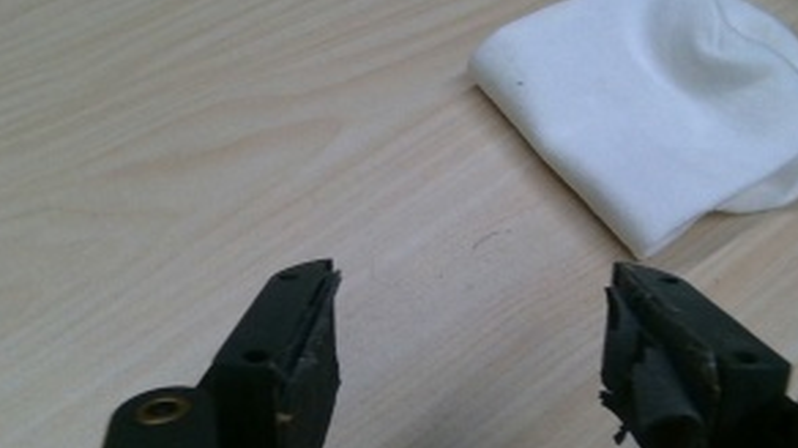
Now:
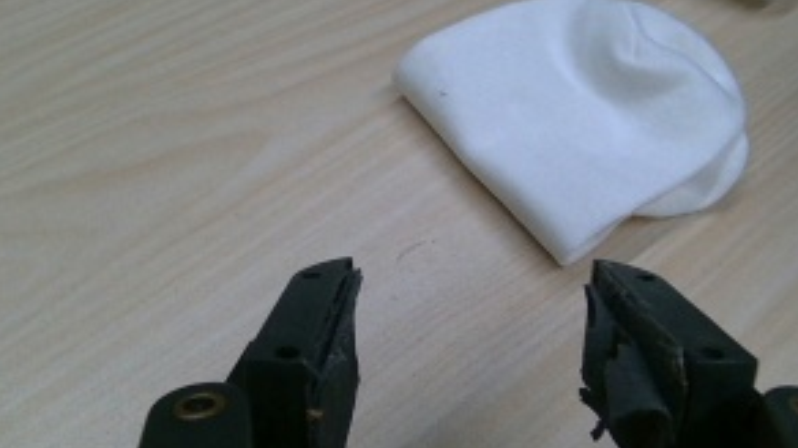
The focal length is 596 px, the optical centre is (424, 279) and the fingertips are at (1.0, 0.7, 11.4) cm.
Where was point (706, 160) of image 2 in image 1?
[789, 155]
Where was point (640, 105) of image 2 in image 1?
[722, 98]
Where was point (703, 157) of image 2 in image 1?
[787, 152]
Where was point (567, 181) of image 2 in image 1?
[646, 174]
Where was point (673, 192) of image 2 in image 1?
[755, 188]
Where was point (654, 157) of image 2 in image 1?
[736, 151]
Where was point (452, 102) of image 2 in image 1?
[528, 92]
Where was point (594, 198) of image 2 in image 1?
[674, 191]
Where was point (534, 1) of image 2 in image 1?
out of view
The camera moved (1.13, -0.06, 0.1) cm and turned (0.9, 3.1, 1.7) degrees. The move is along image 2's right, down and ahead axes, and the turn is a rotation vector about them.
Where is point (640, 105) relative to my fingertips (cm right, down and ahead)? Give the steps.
Same point in image 1: (722, 98)
Lens distortion: small
Without the rotation = (722, 98) rotated by (-0.9, -3.1, -1.7) degrees = (676, 104)
Disparity in x = 676 - 640 = 36 px
Pixels from centre = 676 - 424 = 252 px
Depth = (focal length × move right - pixels from centre × move ahead) / disparity = (596 × 1.13 - 252 × 0.1) / 36 = (673.48 - 25.2) / 36 = 648.28 / 36 = 18.0 cm
Right of the camera = (x - centre x) × depth / focal length = (640 - 424) × 18.0 / 596 = 6.5 cm
Down from the camera = (y - centre y) × depth / focal length = (105 - 279) × 18.0 / 596 = -5.3 cm
Offset = (right, down, depth) - fingertips = (6.5, -5.3, 18.0) - (1.0, 0.7, 11.4) = (5.5, -6.0, 6.6) cm
Is that point where the fingertips would close? no
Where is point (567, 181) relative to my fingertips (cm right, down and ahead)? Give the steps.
Same point in image 1: (646, 174)
Lens distortion: small
Without the rotation = (646, 174) rotated by (-0.9, -3.1, -1.7) degrees = (606, 180)
Disparity in x = 606 - 567 = 39 px
Pixels from centre = 606 - 424 = 182 px
Depth = (focal length × move right - pixels from centre × move ahead) / disparity = (596 × 1.13 - 182 × 0.1) / 39 = (673.48 - 18.2) / 39 = 655.28 / 39 = 16.8 cm
Right of the camera = (x - centre x) × depth / focal length = (567 - 424) × 16.8 / 596 = 4.0 cm
Down from the camera = (y - centre y) × depth / focal length = (181 - 279) × 16.8 / 596 = -2.8 cm
Offset = (right, down, depth) - fingertips = (4.0, -2.8, 16.8) - (1.0, 0.7, 11.4) = (3.0, -3.5, 5.4) cm
Is that point where the fingertips would close? no
